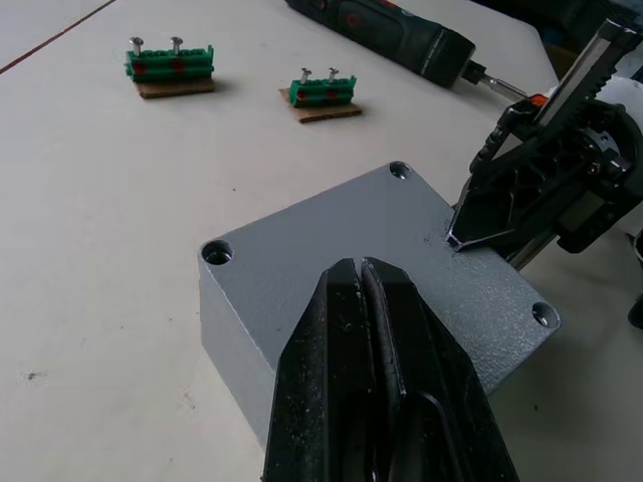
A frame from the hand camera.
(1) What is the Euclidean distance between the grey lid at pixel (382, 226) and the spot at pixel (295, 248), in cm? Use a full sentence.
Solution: The grey lid at pixel (382, 226) and the spot at pixel (295, 248) sit about 3.1cm from each other.
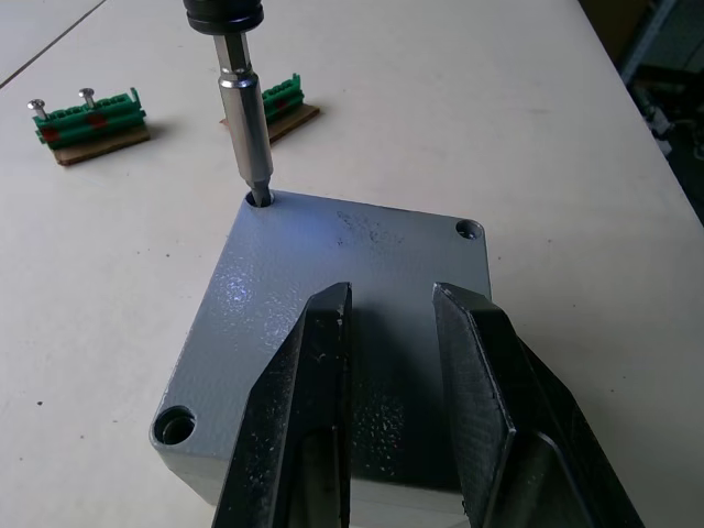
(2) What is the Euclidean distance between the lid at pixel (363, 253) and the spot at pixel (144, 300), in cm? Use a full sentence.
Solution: The lid at pixel (363, 253) and the spot at pixel (144, 300) sit about 9.8cm from each other.
